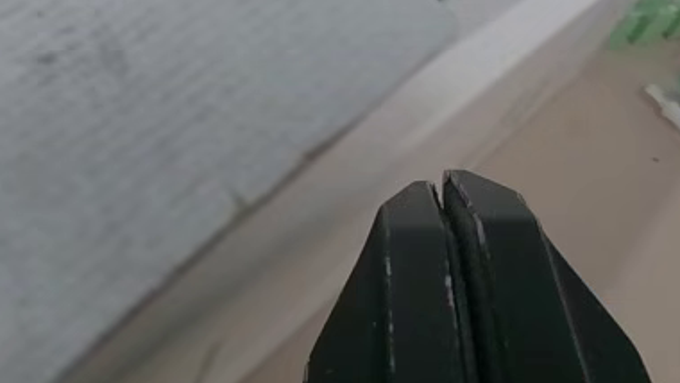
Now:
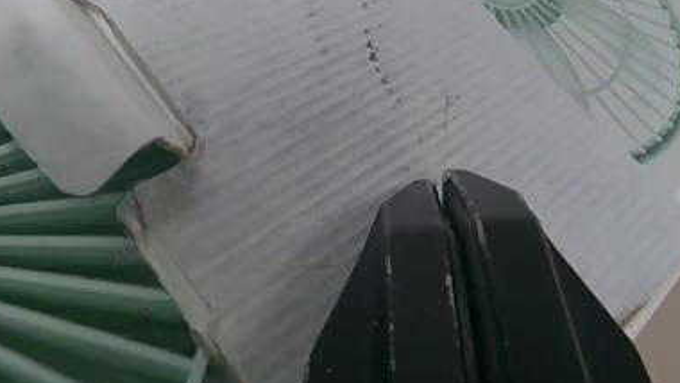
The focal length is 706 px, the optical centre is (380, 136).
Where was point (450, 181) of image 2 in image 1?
on the gripper
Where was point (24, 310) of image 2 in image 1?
out of view
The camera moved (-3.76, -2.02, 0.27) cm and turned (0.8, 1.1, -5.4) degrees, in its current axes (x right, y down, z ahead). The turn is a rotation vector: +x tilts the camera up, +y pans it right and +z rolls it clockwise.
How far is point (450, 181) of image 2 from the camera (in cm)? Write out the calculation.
Same point in image 1: it moves with the camera, so can't triangulate
Estimated depth ≈ 10.1 cm
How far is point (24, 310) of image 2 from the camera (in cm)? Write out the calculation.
Same point in image 1: out of view, so can't triangulate
Estimated depth ≈ 8.5 cm
